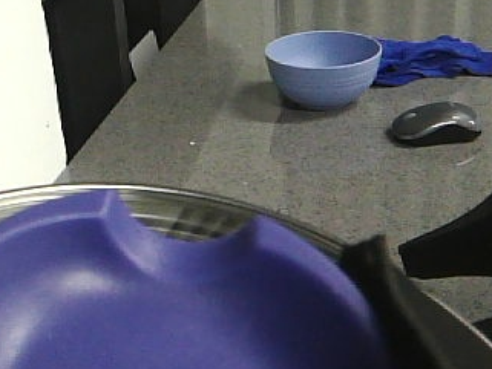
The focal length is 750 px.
Question: Estimate the true distance between the blue bowl at (322, 69) and the blue cloth at (448, 55). Report lengths in cm. Digits only.
Answer: 23.6

Question: The mouse width? Report lengths in cm. Digits only.
Answer: 4.4

Question: Judging by the image, how wide do you think the blue bowl at (322, 69) is? Report lengths in cm. Digits only.
Answer: 12.8

Question: What's the camera depth reading for the blue cloth? Report lengths in cm. Digits only.
Answer: 102.0

